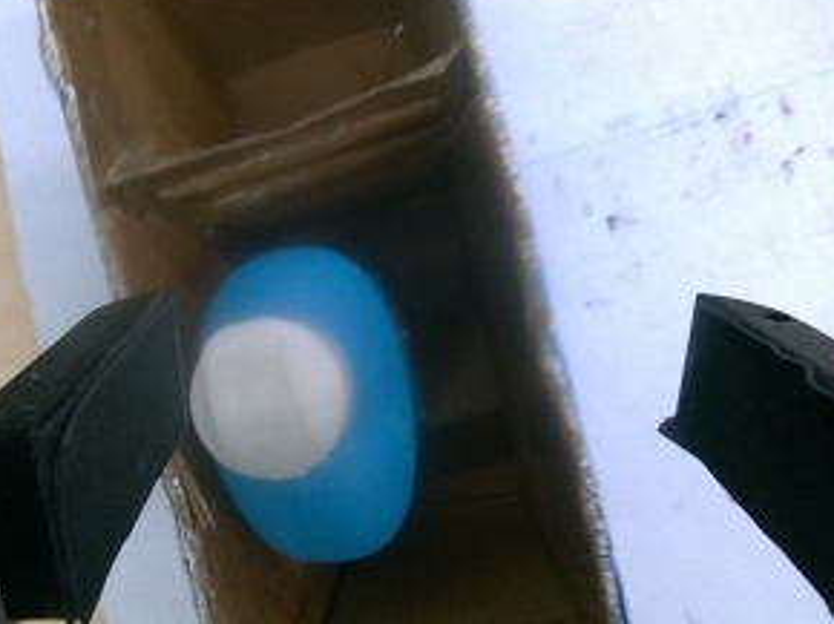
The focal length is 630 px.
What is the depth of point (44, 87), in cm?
34.7
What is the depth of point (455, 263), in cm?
31.5
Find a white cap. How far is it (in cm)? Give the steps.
Pixel: (271, 392)
Opposite edges: (271, 320), (271, 478)
Apparent span = 478 - 320 = 158 px
True span ≈ 3.2 cm
Distance from the camera = focal length · true span / apparent span = 630 · 3.2 / 158 = 12.8 cm
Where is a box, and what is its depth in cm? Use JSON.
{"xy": [263, 61], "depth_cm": 32.1}
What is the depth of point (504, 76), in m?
0.319
